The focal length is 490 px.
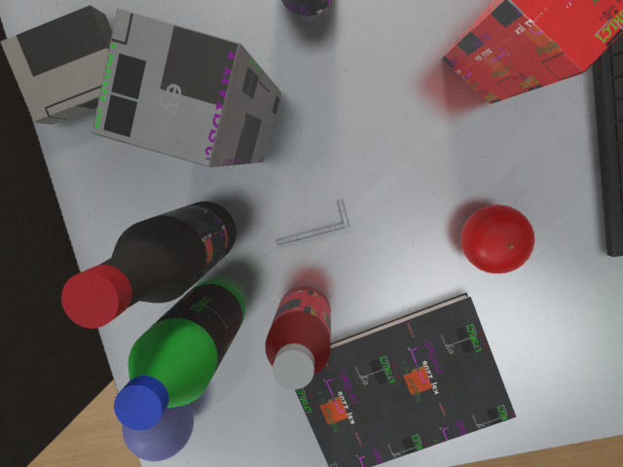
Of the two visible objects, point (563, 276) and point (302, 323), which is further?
point (563, 276)

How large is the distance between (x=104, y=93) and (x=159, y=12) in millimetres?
229

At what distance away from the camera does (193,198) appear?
1.566 feet

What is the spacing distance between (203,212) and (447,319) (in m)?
0.247

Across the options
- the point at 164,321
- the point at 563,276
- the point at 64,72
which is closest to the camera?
the point at 164,321

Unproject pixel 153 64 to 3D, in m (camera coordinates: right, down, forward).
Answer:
(-0.083, -0.089, 0.260)

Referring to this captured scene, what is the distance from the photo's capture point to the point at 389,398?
0.484 meters

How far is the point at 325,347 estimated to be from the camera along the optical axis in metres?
0.388

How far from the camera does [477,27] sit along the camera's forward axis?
1.100ft

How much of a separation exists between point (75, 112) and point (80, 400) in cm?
66.1

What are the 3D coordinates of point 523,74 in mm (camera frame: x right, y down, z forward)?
(147, -111, 343)

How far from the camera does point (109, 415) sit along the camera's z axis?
4.161ft

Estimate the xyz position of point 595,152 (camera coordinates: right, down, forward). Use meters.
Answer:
(0.261, -0.075, 0.453)

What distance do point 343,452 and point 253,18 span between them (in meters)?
0.427

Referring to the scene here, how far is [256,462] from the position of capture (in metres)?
0.518

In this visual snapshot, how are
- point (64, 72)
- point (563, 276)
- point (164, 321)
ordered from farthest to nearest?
point (563, 276), point (64, 72), point (164, 321)

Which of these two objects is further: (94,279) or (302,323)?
(302,323)

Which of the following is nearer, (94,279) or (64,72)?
(94,279)

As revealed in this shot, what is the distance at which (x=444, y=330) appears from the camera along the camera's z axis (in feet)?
1.543

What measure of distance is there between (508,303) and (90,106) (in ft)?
1.435

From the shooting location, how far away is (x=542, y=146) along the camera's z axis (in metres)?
0.454

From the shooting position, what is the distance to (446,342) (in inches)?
18.58

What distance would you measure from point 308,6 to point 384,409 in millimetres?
378
